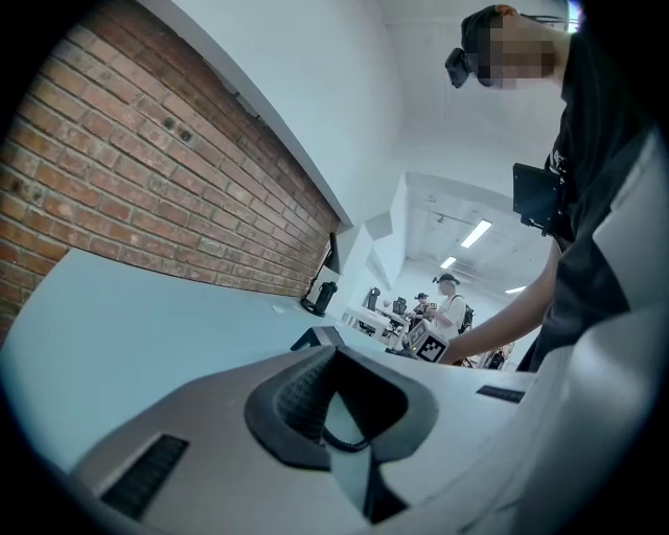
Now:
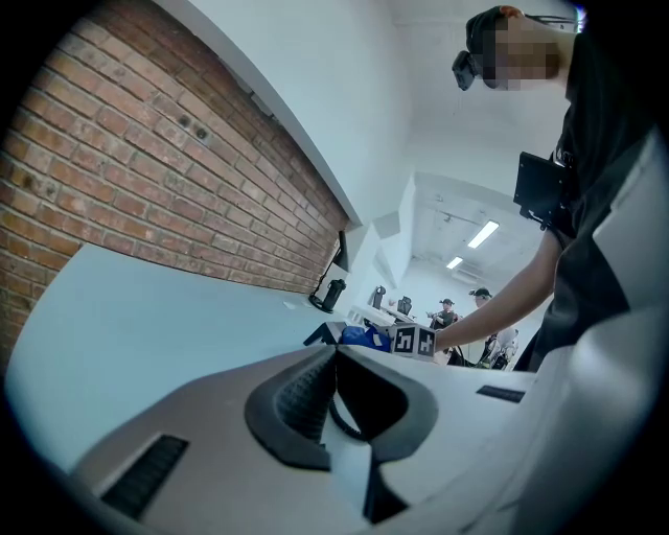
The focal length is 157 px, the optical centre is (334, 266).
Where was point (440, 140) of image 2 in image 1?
[431, 140]
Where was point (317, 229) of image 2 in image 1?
[307, 231]
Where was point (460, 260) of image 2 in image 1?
[454, 260]
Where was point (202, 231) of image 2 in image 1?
[187, 235]
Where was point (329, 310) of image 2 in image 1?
[321, 314]
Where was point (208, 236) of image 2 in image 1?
[194, 240]
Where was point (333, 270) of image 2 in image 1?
[325, 272]
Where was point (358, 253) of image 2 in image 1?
[349, 255]
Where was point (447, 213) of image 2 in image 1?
[440, 213]
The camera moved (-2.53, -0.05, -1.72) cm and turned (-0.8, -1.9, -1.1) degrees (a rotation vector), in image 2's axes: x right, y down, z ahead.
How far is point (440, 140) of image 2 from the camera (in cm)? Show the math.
In image 1: (431, 140)
Lens distortion: too large to triangulate
Estimated depth ≈ 114.0 cm
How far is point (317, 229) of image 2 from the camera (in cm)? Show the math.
In image 1: (307, 231)
Lens distortion: small
With the camera's turn undone = (307, 231) rotated by (0.8, 1.9, 1.1) degrees = (313, 228)
Parallax in x = 313 - 317 = -4 px, too small to triangulate
Estimated depth ≈ 98.8 cm
